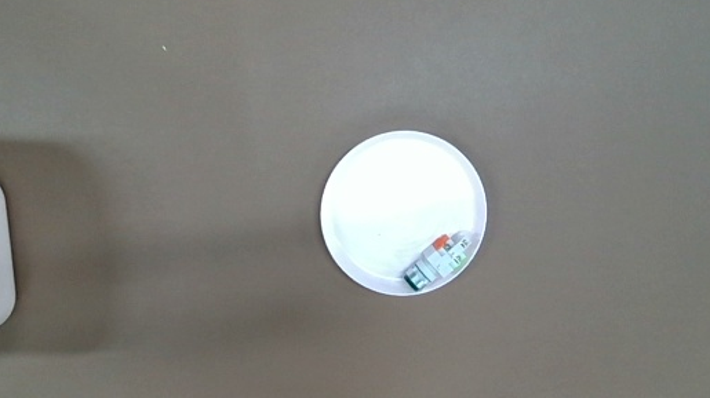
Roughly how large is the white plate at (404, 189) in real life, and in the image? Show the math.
True size ≈ 18.4 cm
Edges: (403, 131), (403, 295)
Size in pixels = 295 − 131 = 164 px
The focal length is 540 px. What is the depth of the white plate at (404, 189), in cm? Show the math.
Depth = focal length × true size ÷ size in pixels = 540 × 18.4 ÷ 164 = 60.6 cm
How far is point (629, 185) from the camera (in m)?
0.601
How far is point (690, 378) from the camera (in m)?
0.644
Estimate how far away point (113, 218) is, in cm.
61.5
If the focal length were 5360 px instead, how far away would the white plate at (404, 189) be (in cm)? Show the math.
Depth = focal length × true size ÷ size in pixels = 5360 × 18.4 ÷ 164 = 601.4 cm
